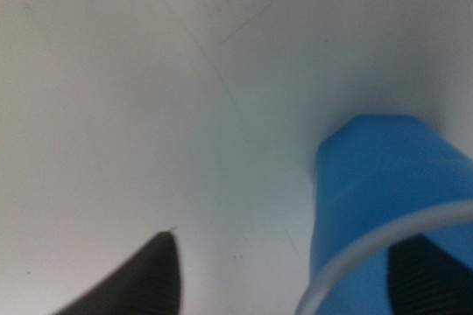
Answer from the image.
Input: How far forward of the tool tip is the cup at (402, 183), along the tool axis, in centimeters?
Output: It's 1.3 cm.
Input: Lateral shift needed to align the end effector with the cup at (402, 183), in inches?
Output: Just about 1.4 in to the right.
